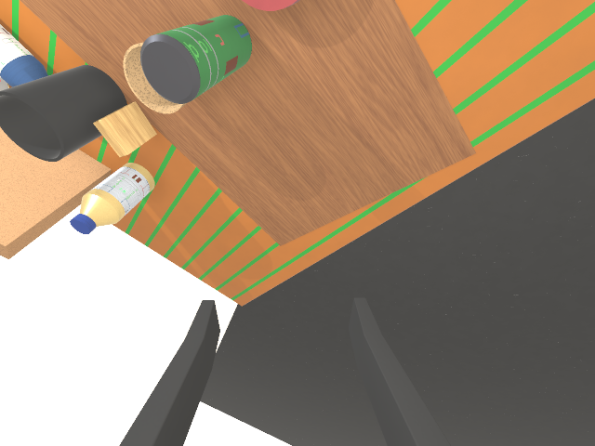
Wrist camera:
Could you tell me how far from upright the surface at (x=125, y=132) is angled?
0°
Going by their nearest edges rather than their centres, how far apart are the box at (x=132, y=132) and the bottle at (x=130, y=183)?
2.8in
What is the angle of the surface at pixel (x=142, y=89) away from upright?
2°
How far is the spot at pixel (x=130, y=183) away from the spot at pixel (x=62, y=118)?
5.8in
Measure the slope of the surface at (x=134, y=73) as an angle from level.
88°
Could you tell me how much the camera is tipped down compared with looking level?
46°
